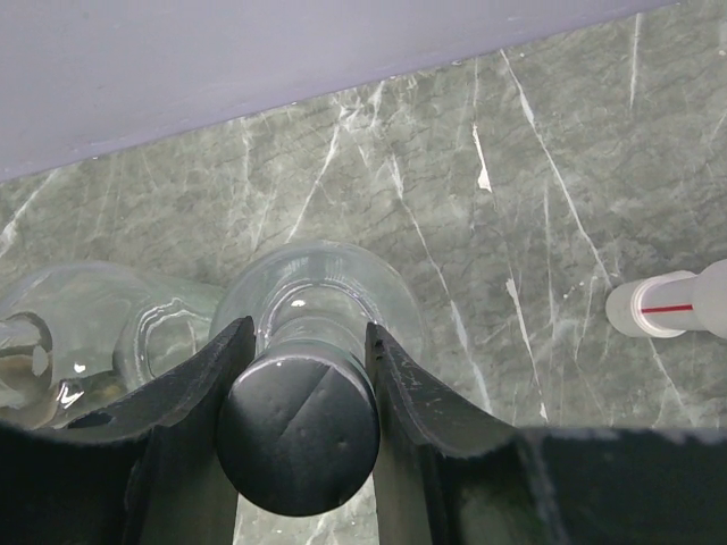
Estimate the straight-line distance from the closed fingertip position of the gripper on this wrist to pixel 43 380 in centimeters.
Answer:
12.3

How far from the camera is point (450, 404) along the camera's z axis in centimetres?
8.5

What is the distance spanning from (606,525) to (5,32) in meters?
0.329

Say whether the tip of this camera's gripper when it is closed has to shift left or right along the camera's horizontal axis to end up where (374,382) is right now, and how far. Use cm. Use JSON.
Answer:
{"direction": "right", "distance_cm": 1.8}

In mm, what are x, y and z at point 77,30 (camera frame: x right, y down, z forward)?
(-155, -132, 255)

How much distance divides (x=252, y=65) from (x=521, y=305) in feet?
0.774

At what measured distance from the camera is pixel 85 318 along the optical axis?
206 mm

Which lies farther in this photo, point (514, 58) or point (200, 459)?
point (514, 58)

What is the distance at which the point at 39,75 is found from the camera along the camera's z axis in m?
0.282

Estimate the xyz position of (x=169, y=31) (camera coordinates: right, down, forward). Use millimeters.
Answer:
(-110, -137, 271)

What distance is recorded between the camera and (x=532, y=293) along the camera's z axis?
32.9cm

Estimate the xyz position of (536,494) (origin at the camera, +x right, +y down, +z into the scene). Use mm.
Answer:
(11, 15, 33)

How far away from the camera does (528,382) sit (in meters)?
0.323

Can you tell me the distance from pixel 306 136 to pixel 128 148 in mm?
141

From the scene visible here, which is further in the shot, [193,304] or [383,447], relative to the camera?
[193,304]

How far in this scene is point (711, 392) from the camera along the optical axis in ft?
1.024

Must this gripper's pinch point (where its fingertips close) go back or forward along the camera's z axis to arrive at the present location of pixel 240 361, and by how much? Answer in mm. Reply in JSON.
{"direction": "back", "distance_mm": 37}

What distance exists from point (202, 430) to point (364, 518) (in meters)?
0.278

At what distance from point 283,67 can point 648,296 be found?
258 mm

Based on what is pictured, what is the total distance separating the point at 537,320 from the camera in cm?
32.7

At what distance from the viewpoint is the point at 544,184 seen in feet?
1.105

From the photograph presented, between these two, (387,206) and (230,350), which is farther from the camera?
(387,206)

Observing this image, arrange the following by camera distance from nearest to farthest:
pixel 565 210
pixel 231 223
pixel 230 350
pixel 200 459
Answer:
pixel 200 459, pixel 230 350, pixel 565 210, pixel 231 223

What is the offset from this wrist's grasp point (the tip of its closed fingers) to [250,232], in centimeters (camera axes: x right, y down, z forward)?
(-6.7, -4.8, 20.5)

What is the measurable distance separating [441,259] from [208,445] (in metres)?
0.268

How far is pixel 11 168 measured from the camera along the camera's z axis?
374mm

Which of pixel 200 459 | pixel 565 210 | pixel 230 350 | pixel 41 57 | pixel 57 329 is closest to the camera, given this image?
pixel 200 459
